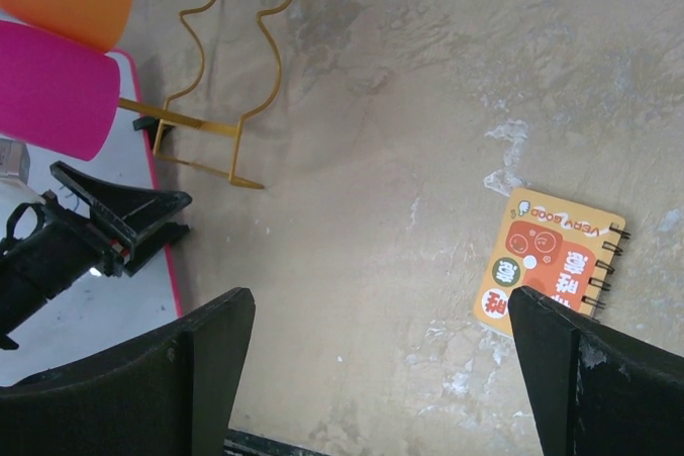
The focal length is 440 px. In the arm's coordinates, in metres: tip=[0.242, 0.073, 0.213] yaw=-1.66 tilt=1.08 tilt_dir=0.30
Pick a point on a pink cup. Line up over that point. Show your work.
Pink cup: pixel (32, 85)
Going straight down, the gripper lands at: (546, 283)
Gap right in the picture ≈ -0.267 m
Gap up in the picture ≈ 0.135 m
Picture right, in the arm's axes = (cos(yaw), sin(yaw)) = (cos(-1.66), sin(-1.66)) = (-0.089, -0.996)
Picture up, in the arm's axes = (-sin(yaw), cos(yaw)) = (0.996, -0.089)
Move = gap right × picture right + gap up × picture up = -0.267 × (-0.089, -0.996) + 0.135 × (0.996, -0.089) = (0.158, 0.254) m
New position = tip + move = (0.242, 0.073) + (0.158, 0.254) = (0.400, 0.327) m
Length of the move = √(0.158² + 0.254²) = 0.299 m
Lined up before the move (within 0.02 m)? 0.299 ≥ 0.02, so no
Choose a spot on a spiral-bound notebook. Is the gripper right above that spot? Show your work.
Spiral-bound notebook: pixel (560, 238)
Going straight down, the gripper lands at: (546, 283)
Gap right in the picture ≈ 0.012 m
Gap up in the picture ≈ 0.032 m
Picture right, in the arm's axes = (cos(yaw), sin(yaw)) = (cos(-1.66), sin(-1.66)) = (-0.089, -0.996)
Picture up, in the arm's axes = (-sin(yaw), cos(yaw)) = (0.996, -0.089)
Move = gap right × picture right + gap up × picture up = 0.012 × (-0.089, -0.996) + 0.032 × (0.996, -0.089) = (0.031, -0.015) m
New position = tip + move = (0.242, 0.073) + (0.031, -0.015) = (0.273, 0.058) m
Length of the move = √(0.031² + (-0.015)²) = 0.034 m
Lined up (within 0.02 m)? 0.034 ≥ 0.02, so no
